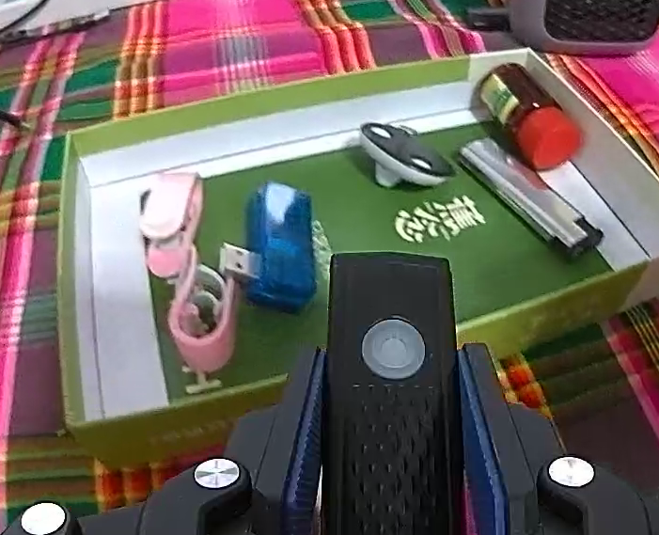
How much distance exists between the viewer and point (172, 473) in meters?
0.180

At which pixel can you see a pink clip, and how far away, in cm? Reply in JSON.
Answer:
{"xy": [185, 268], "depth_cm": 21.5}

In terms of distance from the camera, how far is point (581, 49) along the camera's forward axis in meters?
0.335

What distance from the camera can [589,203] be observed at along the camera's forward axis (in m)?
0.253

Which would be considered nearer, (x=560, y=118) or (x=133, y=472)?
(x=133, y=472)

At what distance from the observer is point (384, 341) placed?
4.56 inches

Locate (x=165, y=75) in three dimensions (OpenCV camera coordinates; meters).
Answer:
(-0.100, -0.112, 0.324)

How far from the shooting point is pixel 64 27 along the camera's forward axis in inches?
15.06

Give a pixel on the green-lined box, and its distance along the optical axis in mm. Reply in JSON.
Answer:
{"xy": [105, 288], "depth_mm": 226}

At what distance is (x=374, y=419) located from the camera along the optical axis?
0.109 m

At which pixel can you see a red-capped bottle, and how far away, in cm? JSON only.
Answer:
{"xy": [528, 118], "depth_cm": 25.5}

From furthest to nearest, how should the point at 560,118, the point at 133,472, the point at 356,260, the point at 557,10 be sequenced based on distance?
the point at 557,10 > the point at 560,118 > the point at 133,472 > the point at 356,260

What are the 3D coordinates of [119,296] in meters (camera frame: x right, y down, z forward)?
(-0.085, 0.013, 0.224)

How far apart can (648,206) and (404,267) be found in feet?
0.526

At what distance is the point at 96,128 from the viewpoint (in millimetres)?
242

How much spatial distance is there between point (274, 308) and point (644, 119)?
24.2 cm

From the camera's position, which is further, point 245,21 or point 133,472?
point 245,21

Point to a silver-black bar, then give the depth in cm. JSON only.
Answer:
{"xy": [528, 197], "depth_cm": 24.4}

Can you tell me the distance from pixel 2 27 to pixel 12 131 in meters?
0.146

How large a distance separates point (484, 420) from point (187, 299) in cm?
13.5

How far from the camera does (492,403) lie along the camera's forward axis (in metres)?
0.096
